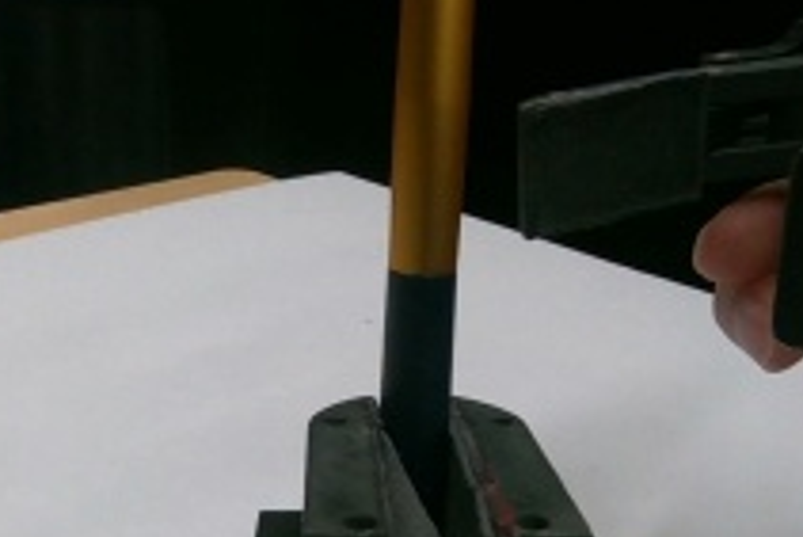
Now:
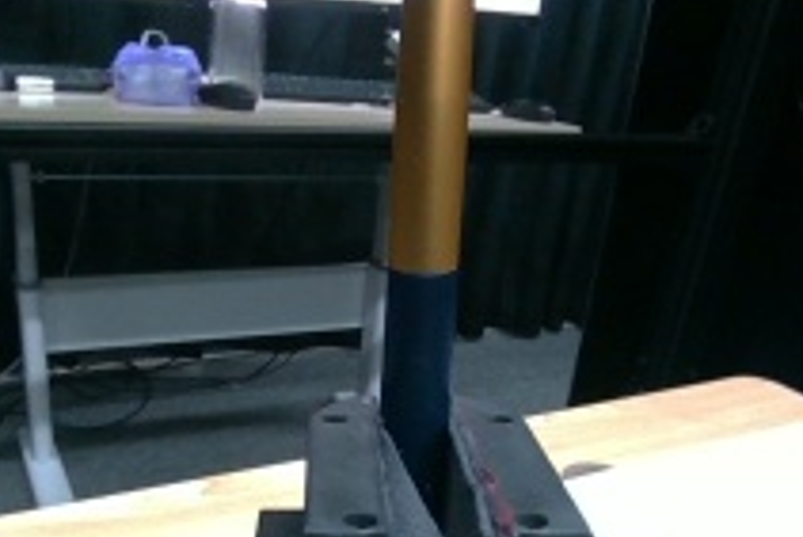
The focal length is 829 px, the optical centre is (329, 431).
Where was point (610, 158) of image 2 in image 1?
[148, 1]
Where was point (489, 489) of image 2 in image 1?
on the gripper
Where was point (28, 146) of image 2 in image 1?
out of view
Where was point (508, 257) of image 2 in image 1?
[112, 135]
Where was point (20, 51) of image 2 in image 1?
out of view
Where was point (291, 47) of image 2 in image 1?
out of view
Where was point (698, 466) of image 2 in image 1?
[130, 227]
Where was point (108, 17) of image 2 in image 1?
out of view
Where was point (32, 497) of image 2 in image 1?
out of view
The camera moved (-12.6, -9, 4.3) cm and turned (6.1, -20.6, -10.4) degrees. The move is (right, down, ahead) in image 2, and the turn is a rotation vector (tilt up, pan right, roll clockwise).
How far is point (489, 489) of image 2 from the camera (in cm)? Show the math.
Match in image 1: it moves with the camera, so can't triangulate
Depth by eye: about 8.8 cm
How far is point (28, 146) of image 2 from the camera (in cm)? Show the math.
Match in image 1: out of view, so can't triangulate
Depth by eye: about 91.2 cm
